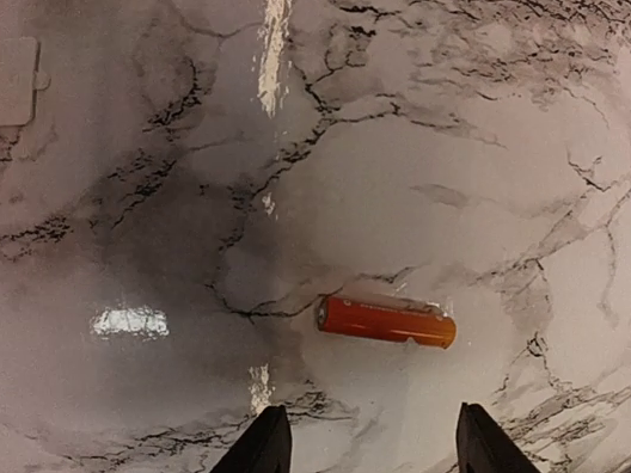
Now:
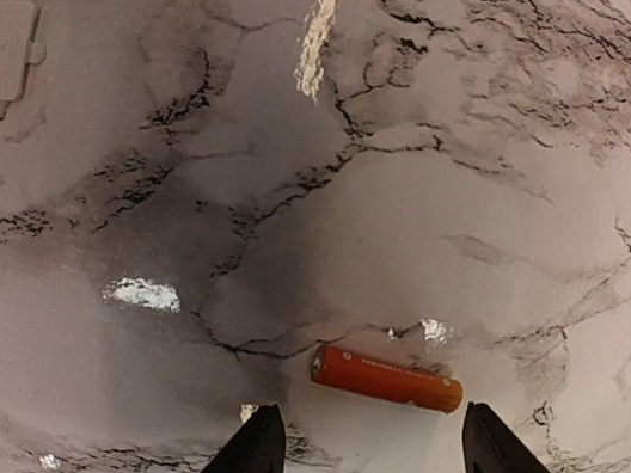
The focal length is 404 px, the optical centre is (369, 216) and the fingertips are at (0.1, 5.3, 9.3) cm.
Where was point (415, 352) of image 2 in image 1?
[407, 295]
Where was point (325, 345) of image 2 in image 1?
[327, 298]
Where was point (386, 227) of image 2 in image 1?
[363, 186]
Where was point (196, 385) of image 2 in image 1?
[219, 355]
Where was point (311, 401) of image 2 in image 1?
[322, 353]
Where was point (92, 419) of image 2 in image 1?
[127, 409]
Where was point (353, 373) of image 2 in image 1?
[355, 318]
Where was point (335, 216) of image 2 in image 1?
[318, 182]
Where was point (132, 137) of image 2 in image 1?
[137, 140]
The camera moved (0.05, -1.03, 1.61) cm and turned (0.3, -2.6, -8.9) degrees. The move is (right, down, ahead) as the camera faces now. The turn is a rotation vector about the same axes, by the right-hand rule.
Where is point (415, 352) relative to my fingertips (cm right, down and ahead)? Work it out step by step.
In image 1: (407, 295)
Lens distortion: too large to triangulate
Estimated depth: about 10.7 cm
Right of the camera: about 1.3 cm
Down from the camera: about 3.8 cm
From the fingertips = (right, down, depth) - fingertips = (1.3, 3.8, 10.7) - (0.1, 5.3, 9.3) = (1.2, -1.5, 1.4) cm
Between the fingers? no
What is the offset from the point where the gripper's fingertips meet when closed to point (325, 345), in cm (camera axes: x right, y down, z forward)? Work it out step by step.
In image 1: (327, 298)
Lens distortion: too large to triangulate
Estimated depth: about 9.6 cm
Right of the camera: about -1.1 cm
Down from the camera: about 3.2 cm
From the fingertips = (right, down, depth) - fingertips = (-1.1, 3.2, 9.6) - (0.1, 5.3, 9.3) = (-1.2, -2.1, 0.3) cm
Between the fingers? no
